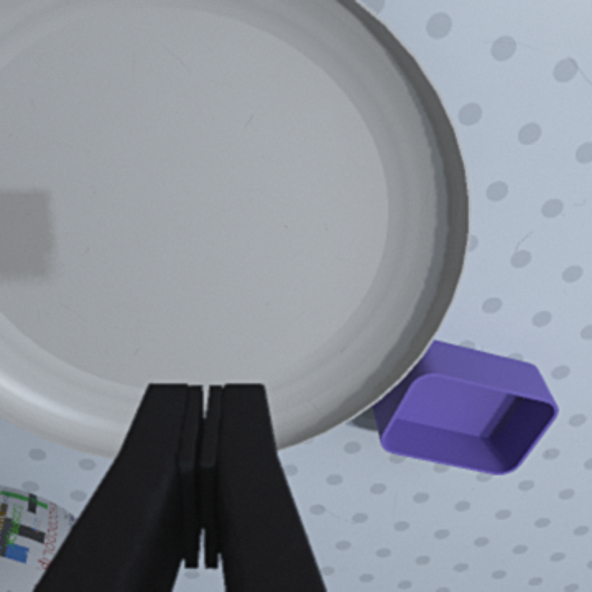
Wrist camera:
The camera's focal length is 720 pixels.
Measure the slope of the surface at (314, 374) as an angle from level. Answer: 20 degrees
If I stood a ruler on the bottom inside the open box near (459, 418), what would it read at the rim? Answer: 23mm
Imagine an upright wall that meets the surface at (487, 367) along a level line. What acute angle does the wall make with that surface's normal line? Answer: 90 degrees
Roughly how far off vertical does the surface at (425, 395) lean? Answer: 90 degrees
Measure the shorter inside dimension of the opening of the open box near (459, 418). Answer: 48mm
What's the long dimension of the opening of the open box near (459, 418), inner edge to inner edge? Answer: 68mm
